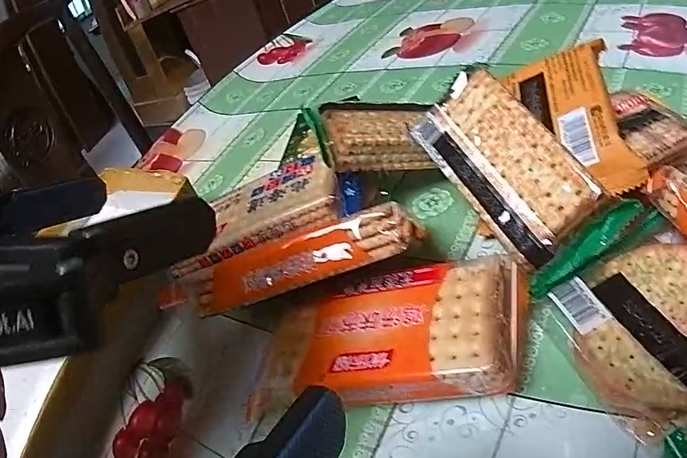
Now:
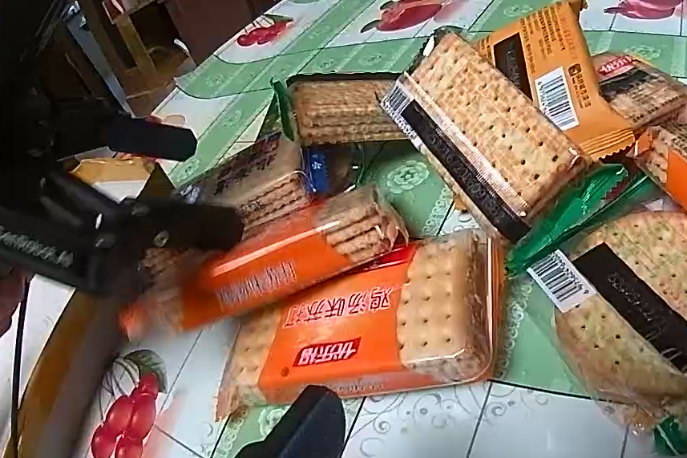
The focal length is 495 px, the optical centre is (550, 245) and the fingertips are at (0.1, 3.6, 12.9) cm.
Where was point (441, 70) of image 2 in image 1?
[471, 105]
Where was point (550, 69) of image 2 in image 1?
[572, 108]
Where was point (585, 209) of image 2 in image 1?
[603, 240]
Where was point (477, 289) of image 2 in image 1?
[503, 309]
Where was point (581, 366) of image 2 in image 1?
[597, 382]
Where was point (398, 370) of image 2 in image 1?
[427, 381]
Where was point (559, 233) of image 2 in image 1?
[579, 262]
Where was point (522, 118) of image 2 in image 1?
[548, 154]
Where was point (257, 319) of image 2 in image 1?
[291, 327]
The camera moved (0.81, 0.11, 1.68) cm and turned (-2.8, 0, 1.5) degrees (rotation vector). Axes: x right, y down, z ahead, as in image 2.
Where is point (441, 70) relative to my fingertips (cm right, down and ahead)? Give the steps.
Match in image 1: (471, 105)
Lens distortion: too large to triangulate
Estimated depth ~ 18.9 cm
Right of the camera ~ -4.4 cm
Down from the camera ~ -7.1 cm
Offset = (right, down, depth) - fingertips = (-4.4, -7.1, 18.9) - (0.1, 3.6, 12.9) = (-4.5, -10.7, 6.0) cm
Between the fingers? no
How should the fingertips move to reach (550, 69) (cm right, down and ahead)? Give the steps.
Match in image 1: (572, 108)
Lens distortion: too large to triangulate
Estimated depth ~ 20.0 cm
Right of the camera ~ 0.0 cm
Down from the camera ~ -7.4 cm
Offset = (right, down, depth) - fingertips = (0.0, -7.4, 20.0) - (0.1, 3.6, 12.9) = (-0.1, -11.0, 7.1) cm
Between the fingers? no
